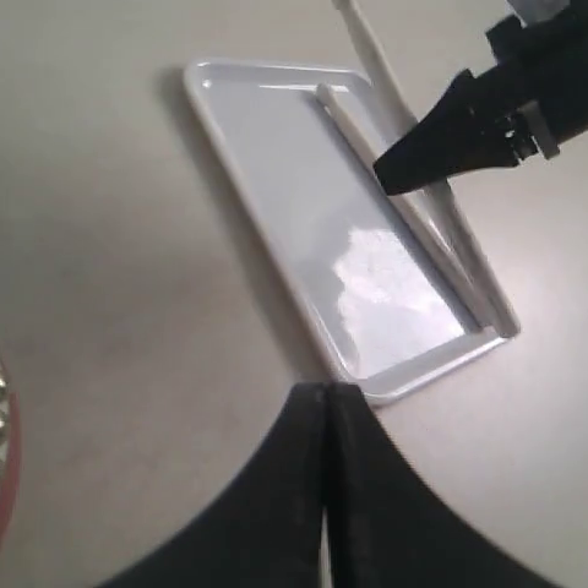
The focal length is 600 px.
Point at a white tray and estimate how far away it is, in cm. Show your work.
Location: (386, 321)
Opposite edges: (265, 64), (428, 380)
Apparent span = sqrt((428 - 265)^2 + (380 - 64)^2) = 356 px
Actual span ≈ 26.6 cm
Distance from the camera = focal length * actual span / apparent span = 600 * 26.6 / 356 = 44.8 cm
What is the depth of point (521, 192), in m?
0.61
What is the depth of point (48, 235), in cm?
30.7
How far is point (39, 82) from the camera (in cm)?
35.3
